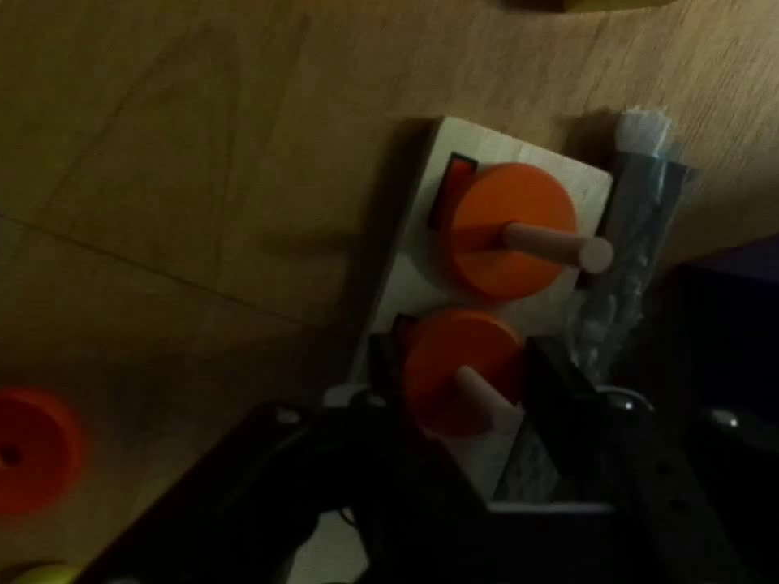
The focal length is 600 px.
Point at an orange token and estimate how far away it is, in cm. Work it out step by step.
Position in the image: (13, 436)
Opposite edges: (11, 388), (11, 514)
Apparent size = 514 − 388 = 126 px
Physical size ≈ 3.8 cm
Distance from the camera = focal length × physical size / apparent size = 600 × 3.8 / 126 = 18.1 cm
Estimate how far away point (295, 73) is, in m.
0.168
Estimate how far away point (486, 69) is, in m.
0.174
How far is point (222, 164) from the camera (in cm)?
17.1
